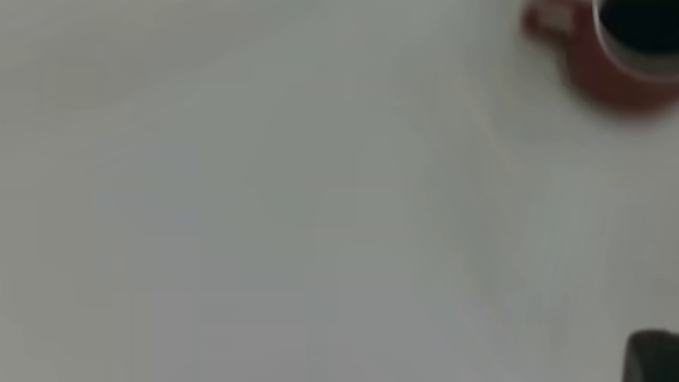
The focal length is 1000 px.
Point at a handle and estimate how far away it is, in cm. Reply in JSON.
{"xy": [552, 15], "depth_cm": 65.8}
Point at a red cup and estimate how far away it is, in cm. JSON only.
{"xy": [632, 79], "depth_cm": 61.6}
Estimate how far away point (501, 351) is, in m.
0.623
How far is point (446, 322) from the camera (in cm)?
62.8
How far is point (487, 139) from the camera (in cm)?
66.4
